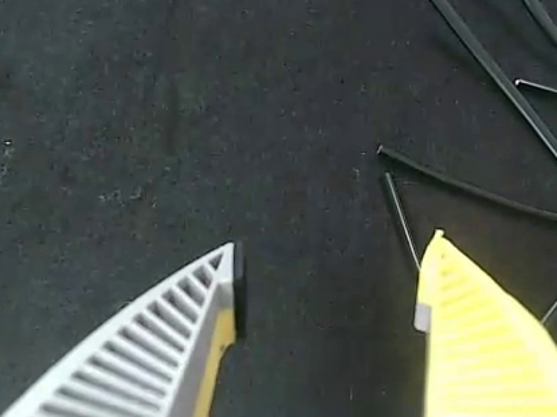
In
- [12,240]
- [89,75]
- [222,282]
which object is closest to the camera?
[222,282]

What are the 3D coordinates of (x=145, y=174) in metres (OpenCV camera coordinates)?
(-0.046, -0.012, 0.208)

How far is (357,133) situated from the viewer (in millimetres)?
220

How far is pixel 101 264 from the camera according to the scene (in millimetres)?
198

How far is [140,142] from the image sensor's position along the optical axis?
0.21 meters

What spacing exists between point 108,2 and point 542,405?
20.4cm

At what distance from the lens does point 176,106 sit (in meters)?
0.22

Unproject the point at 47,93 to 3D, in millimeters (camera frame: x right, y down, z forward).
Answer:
(-82, -41, 215)

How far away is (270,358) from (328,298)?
26mm

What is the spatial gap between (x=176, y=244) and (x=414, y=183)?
8.5 centimetres

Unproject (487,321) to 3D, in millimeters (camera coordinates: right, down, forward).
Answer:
(34, 18, 102)

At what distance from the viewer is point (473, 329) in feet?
0.33

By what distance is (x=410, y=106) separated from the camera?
225mm

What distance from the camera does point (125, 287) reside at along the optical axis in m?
0.20

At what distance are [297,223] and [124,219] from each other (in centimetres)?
5.8

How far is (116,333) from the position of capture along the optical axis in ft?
0.32

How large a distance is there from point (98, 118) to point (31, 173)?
2.9cm

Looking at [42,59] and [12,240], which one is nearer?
[12,240]

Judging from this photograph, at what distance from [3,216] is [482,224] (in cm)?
16.1

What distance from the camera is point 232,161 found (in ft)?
0.70

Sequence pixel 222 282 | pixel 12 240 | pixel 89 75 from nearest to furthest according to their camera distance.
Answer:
pixel 222 282
pixel 12 240
pixel 89 75

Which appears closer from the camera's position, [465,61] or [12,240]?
[12,240]
